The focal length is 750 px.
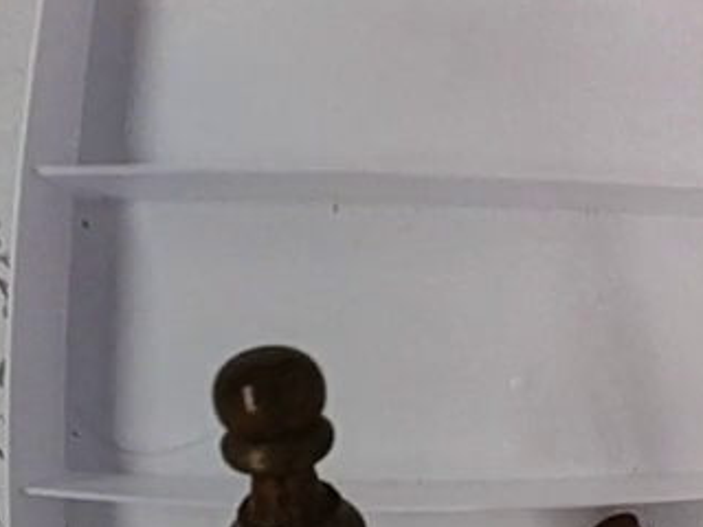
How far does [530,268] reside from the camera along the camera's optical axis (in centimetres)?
20.7

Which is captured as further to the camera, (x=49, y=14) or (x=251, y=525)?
(x=49, y=14)

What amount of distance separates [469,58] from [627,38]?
0.053 metres

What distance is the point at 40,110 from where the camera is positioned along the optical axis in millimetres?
180

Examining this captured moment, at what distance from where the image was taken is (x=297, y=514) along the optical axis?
0.233 feet

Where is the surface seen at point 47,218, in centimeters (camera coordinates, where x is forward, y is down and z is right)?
(18.7, -1.2, -8.0)

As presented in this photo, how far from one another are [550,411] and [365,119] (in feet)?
0.319

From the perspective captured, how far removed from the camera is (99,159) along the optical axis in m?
0.208

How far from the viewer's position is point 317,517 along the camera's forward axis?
0.072 metres

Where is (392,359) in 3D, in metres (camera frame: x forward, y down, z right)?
(0.203, 0.026, 0.011)

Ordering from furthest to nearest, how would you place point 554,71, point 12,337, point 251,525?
point 554,71 > point 12,337 > point 251,525

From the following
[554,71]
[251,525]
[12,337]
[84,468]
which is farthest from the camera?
[554,71]

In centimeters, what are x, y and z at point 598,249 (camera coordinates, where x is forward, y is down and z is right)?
(20.9, -0.4, 7.1)

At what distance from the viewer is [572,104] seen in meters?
0.214

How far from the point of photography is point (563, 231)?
20.9cm

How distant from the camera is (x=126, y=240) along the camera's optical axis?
0.671ft

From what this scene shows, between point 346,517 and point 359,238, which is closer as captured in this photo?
point 346,517

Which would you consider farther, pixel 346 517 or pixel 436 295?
pixel 436 295

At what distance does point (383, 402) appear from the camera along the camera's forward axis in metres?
0.201

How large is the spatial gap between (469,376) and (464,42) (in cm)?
9.8

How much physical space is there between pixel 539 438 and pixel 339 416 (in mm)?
56

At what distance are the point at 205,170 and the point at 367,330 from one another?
0.061 metres

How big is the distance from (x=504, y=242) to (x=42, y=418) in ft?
0.442
